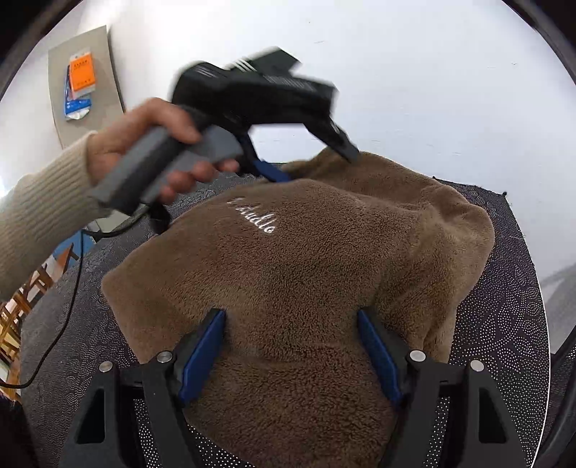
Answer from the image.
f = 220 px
Question: how far apart the spot at pixel x=129, y=148 and the spot at pixel x=374, y=300
A: 19.3 cm
B: 92.5 cm
C: 42.3 cm
Answer: A

Question: Length of the straight line joining the spot at pixel x=120, y=351 and the spot at pixel x=388, y=150?
A: 158.8 cm
B: 94.8 cm
C: 56.6 cm
Answer: C

Question: Going by depth from the camera, is the spot at pixel x=120, y=351 the nearer one relative to the spot at pixel x=168, y=286?
A: No
B: Yes
Answer: A

Question: Distance from the spot at pixel x=415, y=95 to the spot at pixel x=338, y=401?
A: 92.2 cm
B: 11.4 cm
C: 45.9 cm
D: 22.8 cm
Answer: C

Question: Guess how far the spot at pixel x=129, y=148 is from the lens.
A: 11.8 cm
B: 22.5 cm
Answer: A

Question: Which one is closer up, the spot at pixel x=374, y=300 or the spot at pixel x=388, y=150?
A: the spot at pixel x=388, y=150
B: the spot at pixel x=374, y=300
Answer: B

